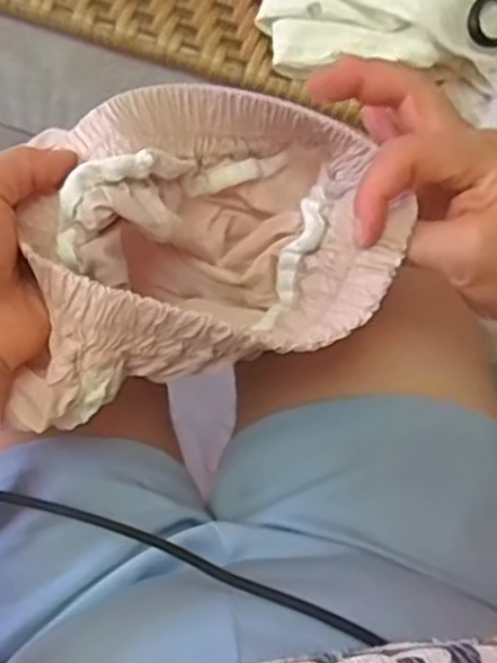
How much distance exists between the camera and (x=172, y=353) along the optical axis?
0.33 m

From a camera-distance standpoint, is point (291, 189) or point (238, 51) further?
point (238, 51)

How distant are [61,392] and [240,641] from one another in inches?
4.77

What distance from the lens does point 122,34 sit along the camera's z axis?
560mm

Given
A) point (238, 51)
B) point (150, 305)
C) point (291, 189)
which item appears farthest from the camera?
point (238, 51)

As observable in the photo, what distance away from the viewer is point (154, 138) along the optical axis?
344mm

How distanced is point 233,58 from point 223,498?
306mm

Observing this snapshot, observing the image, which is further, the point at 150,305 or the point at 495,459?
the point at 495,459

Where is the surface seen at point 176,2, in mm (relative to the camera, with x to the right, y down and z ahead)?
(-55, -233, 574)

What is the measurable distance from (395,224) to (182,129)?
0.10 metres

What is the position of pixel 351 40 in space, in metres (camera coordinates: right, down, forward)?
(0.063, -0.186, 0.532)

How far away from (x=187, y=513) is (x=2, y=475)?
0.344 ft

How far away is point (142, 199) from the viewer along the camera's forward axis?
0.33 meters

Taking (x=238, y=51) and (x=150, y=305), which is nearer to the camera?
(x=150, y=305)

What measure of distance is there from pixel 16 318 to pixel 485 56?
1.180ft

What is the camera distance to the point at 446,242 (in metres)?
0.32

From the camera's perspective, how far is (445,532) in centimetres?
39.8

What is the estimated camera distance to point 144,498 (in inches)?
15.82

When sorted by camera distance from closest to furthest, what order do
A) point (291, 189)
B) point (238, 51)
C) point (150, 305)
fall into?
point (150, 305) < point (291, 189) < point (238, 51)

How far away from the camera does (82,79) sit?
1.921ft

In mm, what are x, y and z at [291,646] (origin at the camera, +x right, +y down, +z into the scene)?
(16, 119, 287)

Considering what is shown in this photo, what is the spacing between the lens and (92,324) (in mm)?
305
